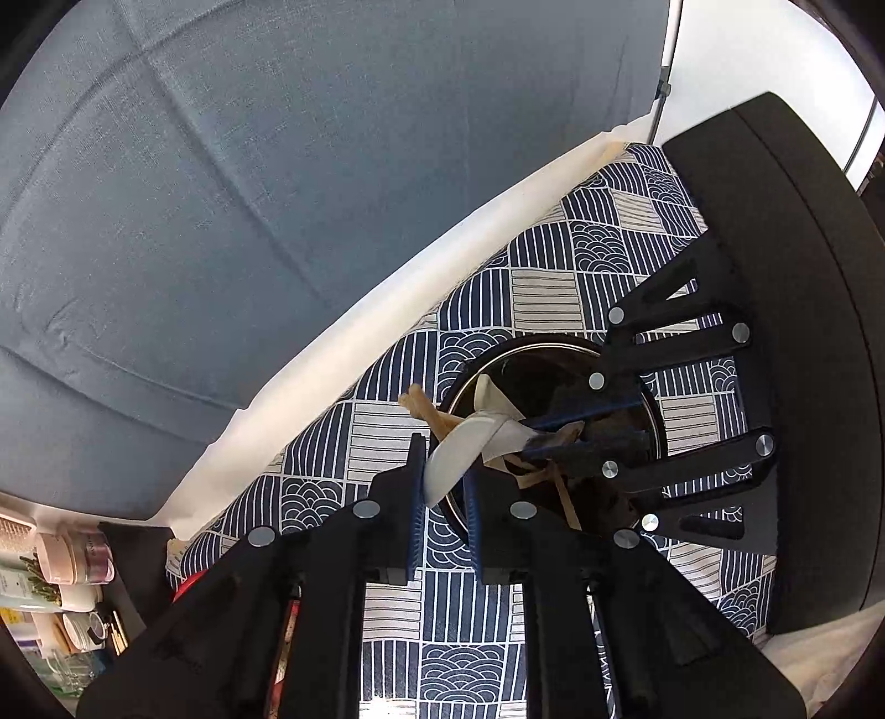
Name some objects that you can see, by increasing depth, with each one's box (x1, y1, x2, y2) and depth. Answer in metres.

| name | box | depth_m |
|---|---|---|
| black round bowl | [439, 334, 667, 543] | 0.160 |
| patterned tablecloth | [169, 144, 775, 719] | 0.221 |

